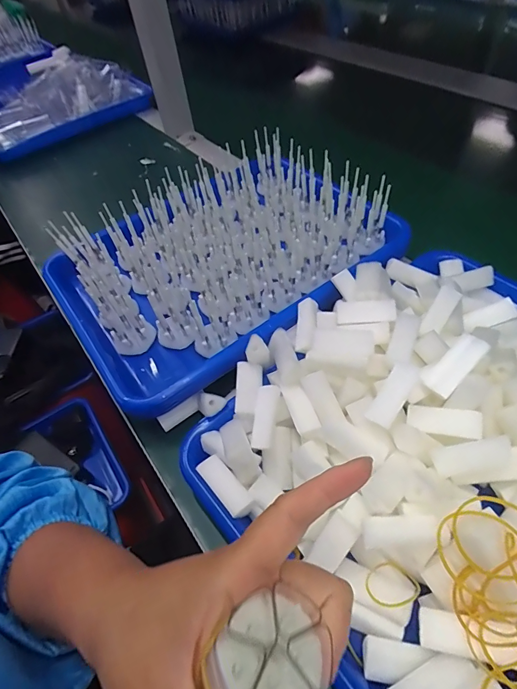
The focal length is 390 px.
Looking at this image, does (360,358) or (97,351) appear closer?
(360,358)

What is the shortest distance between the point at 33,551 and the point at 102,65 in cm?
87.5

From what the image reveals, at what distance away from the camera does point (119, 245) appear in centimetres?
42.3

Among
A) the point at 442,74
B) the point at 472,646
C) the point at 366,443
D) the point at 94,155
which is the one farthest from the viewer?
the point at 442,74

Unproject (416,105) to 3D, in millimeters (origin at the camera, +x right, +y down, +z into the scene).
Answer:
(446, -675, 1108)

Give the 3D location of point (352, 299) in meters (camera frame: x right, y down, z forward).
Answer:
(0.078, -0.037, 0.325)

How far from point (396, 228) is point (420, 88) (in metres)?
0.937

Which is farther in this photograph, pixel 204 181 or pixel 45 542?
pixel 204 181

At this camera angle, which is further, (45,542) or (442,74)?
(442,74)

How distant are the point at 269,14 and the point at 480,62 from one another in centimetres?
59.0

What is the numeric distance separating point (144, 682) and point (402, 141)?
1354 mm

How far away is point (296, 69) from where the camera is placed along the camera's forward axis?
3.667ft

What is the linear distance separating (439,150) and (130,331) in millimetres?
1178

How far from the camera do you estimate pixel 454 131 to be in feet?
3.698

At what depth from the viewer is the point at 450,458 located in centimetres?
24.8

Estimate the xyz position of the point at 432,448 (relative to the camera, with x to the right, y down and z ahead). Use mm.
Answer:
(111, 66, 250)

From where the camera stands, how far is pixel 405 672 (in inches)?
8.25

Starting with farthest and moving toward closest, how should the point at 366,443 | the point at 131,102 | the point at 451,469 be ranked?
the point at 131,102, the point at 366,443, the point at 451,469

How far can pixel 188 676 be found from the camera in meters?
0.146

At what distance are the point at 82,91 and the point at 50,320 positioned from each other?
1.484 ft

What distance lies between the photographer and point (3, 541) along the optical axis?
246 millimetres

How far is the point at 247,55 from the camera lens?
1025 mm

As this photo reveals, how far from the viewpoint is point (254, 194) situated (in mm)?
467
